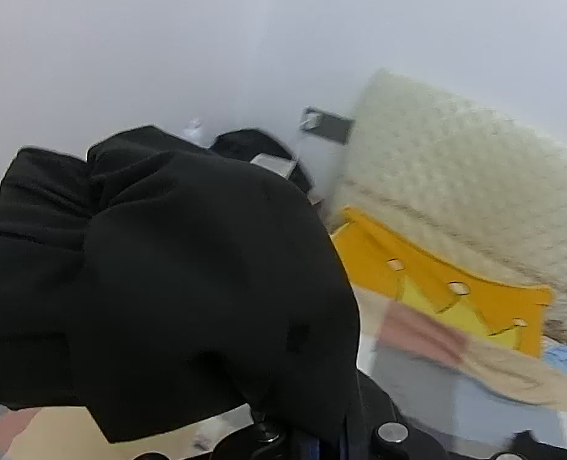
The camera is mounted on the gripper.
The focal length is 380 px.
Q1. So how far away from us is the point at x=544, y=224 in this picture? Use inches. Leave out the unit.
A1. 32.7

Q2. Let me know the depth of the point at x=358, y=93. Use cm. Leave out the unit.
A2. 109.6

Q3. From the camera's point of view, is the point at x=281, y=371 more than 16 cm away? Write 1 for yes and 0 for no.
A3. 0

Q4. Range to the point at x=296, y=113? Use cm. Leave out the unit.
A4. 122.2

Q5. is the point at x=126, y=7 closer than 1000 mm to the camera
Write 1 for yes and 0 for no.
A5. 1

